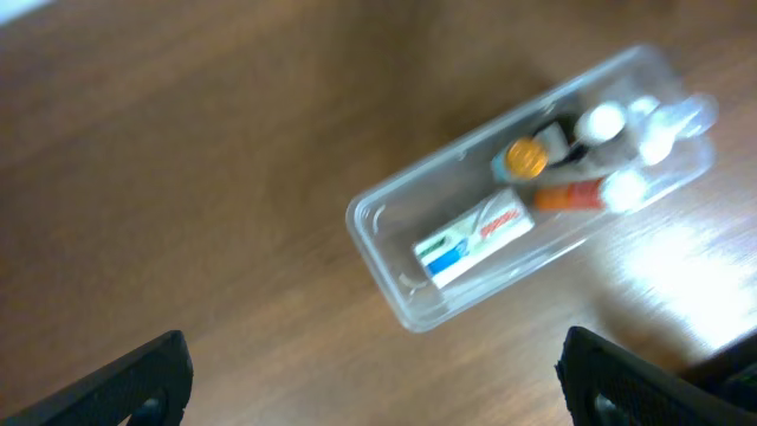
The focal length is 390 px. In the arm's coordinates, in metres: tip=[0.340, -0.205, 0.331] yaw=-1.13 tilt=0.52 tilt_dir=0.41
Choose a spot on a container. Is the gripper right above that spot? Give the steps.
Container: at (406, 208)
Spot straight below the gripper: (372, 268)
Offset right in the picture ≈ 0.038 m
Offset up in the picture ≈ 0.061 m
Picture right, in the arm's axes = (cos(yaw), sin(yaw)) = (cos(-1.13), sin(-1.13)) = (0.427, -0.904)
Picture up, in the arm's axes = (-sin(yaw), cos(yaw)) = (0.904, 0.427)
Move = offset right × picture right + offset up × picture up = 0.038 × (0.427, -0.904) + 0.061 × (0.904, 0.427) = (0.071, -0.008) m
Target = tip + move = (0.340, -0.205) + (0.071, -0.008) = (0.411, -0.213) m
Length of the move = √(0.071² + (-0.008)²) = 0.071 m
Lined up (within 0.02 m)? 0.071 ≥ 0.02, so no
